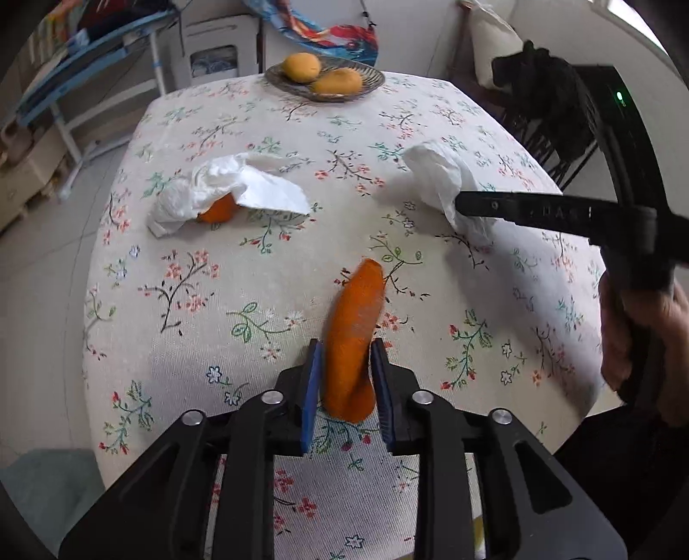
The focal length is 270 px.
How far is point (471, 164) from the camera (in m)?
0.228
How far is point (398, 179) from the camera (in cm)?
19.8
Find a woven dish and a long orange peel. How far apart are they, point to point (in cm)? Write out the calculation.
Woven dish: at (372, 78), depth ≈ 26.8 cm
Long orange peel: at (355, 332), depth ≈ 11.5 cm
Offset in the image plane ≈ 28.3 cm
Depth offset = 26.8 - 11.5 = 15.3 cm
Straight-line distance = √(offset in the image plane² + depth offset²) = √(28.3² + 15.3²) = 32.2 cm
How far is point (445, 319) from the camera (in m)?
0.146
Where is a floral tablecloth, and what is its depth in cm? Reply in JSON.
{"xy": [259, 302], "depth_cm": 13.6}
